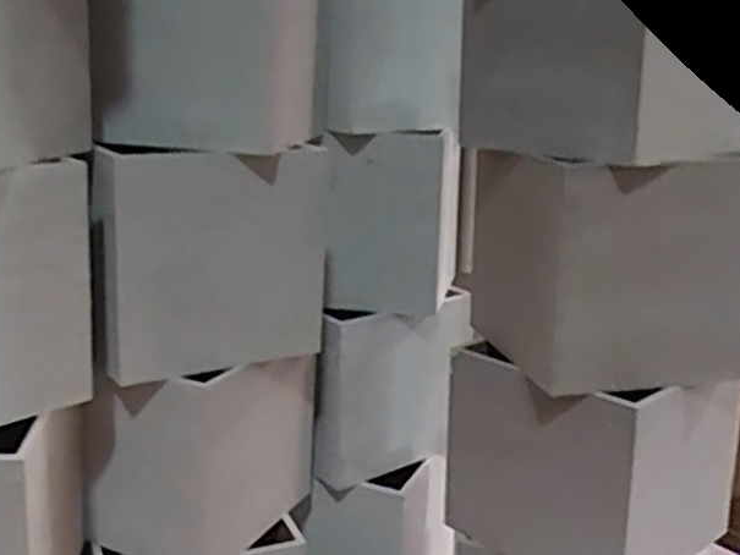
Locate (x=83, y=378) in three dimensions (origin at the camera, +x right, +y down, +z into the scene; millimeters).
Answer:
(-127, 45, 372)

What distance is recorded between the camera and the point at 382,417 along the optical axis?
538 millimetres

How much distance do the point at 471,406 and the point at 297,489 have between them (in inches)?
4.71

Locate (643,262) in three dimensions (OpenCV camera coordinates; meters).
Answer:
(0.124, -0.007, 0.395)

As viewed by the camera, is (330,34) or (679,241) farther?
(330,34)

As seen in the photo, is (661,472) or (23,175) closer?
(23,175)

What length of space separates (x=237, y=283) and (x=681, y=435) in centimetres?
22.6

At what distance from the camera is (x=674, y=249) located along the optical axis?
0.40 m

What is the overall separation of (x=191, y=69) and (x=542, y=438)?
251mm

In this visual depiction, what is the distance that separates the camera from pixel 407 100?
49.6cm

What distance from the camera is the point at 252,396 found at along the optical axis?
0.43 meters

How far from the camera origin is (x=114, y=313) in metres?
0.39

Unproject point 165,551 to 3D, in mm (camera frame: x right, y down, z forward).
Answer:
(-106, 143, 440)

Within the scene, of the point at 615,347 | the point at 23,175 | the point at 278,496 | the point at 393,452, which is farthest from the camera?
the point at 393,452

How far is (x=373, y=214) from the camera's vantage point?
0.49m

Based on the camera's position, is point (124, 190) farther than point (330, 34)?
No

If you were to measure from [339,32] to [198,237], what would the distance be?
0.518 feet

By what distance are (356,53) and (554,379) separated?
211 millimetres

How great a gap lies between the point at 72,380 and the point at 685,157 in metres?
0.29

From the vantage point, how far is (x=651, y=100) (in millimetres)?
366

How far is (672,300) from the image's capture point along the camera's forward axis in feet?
1.33

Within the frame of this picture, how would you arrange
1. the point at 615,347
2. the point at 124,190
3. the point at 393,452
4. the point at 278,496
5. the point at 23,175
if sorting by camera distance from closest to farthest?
1. the point at 23,175
2. the point at 124,190
3. the point at 615,347
4. the point at 278,496
5. the point at 393,452

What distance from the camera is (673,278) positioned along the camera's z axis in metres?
0.40
